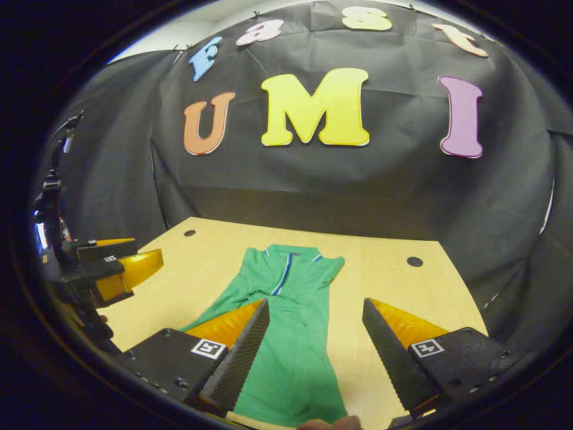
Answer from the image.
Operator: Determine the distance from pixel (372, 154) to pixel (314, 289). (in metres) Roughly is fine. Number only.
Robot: 0.44
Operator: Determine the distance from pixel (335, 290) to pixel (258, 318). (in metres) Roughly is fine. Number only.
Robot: 0.35
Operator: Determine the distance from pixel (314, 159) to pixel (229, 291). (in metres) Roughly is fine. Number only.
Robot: 0.48
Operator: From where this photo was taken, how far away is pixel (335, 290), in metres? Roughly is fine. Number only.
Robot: 0.41
